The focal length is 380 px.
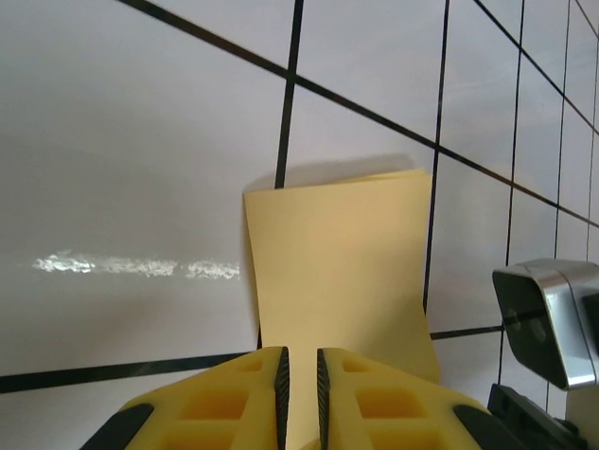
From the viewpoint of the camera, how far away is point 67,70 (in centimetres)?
9.2

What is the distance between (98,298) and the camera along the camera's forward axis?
0.317 feet

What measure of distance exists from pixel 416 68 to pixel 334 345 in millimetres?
139

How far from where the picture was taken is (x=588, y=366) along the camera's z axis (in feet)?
0.41

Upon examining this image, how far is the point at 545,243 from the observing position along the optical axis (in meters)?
0.31

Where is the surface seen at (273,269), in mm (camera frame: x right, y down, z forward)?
(-9, 16, 132)

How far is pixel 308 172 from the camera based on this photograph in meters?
0.14

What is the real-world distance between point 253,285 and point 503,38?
0.25 metres

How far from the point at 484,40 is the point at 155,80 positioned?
215 millimetres

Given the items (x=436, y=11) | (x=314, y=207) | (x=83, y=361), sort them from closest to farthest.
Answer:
(x=83, y=361)
(x=314, y=207)
(x=436, y=11)

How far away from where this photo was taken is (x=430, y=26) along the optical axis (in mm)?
195

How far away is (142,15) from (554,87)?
34.4cm

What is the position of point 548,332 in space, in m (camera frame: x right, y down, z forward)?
(0.089, 0.038, 0.133)

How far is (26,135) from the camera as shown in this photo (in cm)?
8.7

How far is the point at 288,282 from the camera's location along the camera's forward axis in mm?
136

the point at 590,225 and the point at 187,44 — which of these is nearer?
the point at 187,44

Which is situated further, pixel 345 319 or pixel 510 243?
pixel 510 243

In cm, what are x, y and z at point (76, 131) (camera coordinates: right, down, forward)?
(-5.6, -2.3, 9.3)

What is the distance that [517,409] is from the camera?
0.525ft

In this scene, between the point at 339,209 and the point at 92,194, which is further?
the point at 339,209

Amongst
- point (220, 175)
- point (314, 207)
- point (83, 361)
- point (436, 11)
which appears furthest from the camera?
point (436, 11)

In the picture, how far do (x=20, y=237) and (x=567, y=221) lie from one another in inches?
15.92

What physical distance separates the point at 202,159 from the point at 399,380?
0.270 ft
